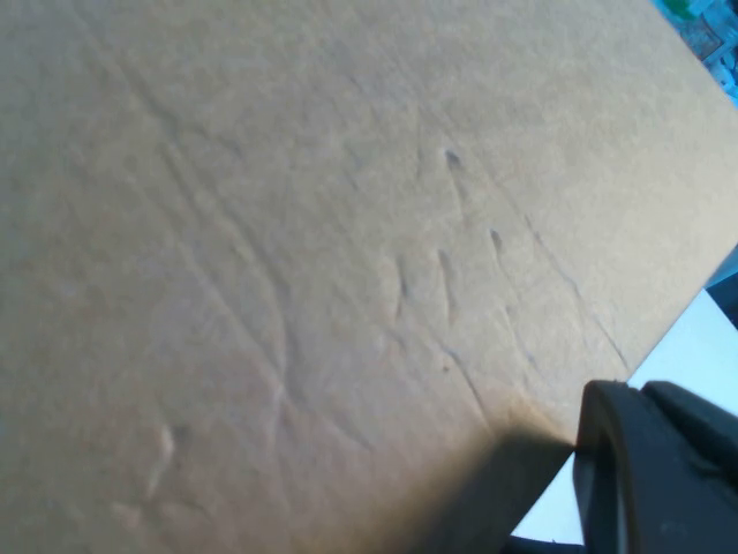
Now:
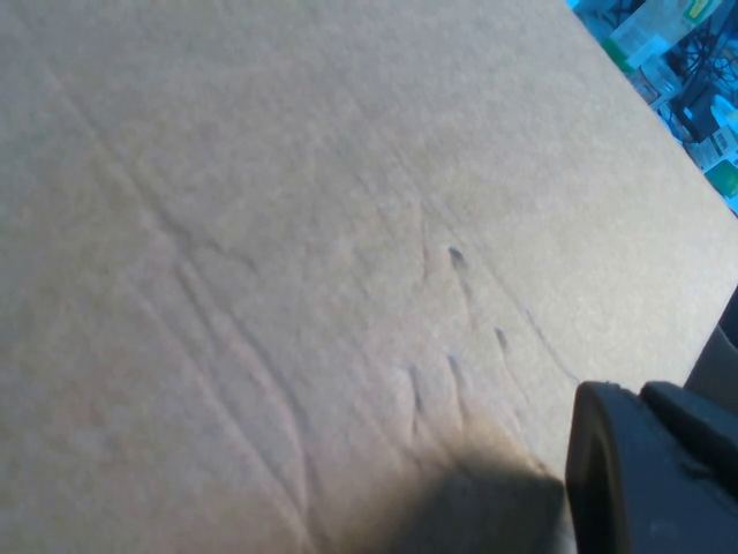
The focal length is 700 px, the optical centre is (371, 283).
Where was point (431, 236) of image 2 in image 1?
[427, 139]
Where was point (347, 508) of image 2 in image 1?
[325, 373]
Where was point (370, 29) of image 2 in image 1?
out of view
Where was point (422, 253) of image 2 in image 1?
[416, 154]
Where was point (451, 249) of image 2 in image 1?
[448, 153]
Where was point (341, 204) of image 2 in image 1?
[333, 103]
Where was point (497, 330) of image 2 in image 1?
[492, 231]
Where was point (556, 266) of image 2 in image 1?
[561, 176]
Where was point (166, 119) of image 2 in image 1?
[156, 14]
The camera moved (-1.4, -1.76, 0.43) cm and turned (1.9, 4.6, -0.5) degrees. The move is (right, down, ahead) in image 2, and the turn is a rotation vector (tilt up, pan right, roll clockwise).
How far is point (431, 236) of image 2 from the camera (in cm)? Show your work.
Match in image 1: (427, 139)
Lens distortion: small
Without the rotation = (427, 139) rotated by (-1.9, -4.6, 0.5) degrees = (372, 164)
Shift in y = 164 − 236 = -72 px
Pixels from centre = 164 − 283 = -119 px
Depth = (focal length × move down − pixels from centre × move ahead) ÷ shift = (700 × (-1.76) − (-119) × 0.43) ÷ (-72) = (-1232 − (-51.17)) ÷ (-72) = -1180.83 ÷ (-72) = 16.4 cm
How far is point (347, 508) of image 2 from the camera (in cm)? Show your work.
Match in image 1: (325, 373)
Lens distortion: small
Without the rotation = (325, 373) rotated by (-1.9, -4.6, 0.5) degrees = (267, 397)
Shift in y = 397 − 508 = -111 px
Pixels from centre = 397 − 283 = 114 px
Depth = (focal length × move down − pixels from centre × move ahead) ÷ shift = (700 × (-1.76) − 114 × 0.43) ÷ (-111) = (-1232 − 49.02) ÷ (-111) = -1281.02 ÷ (-111) = 11.5 cm
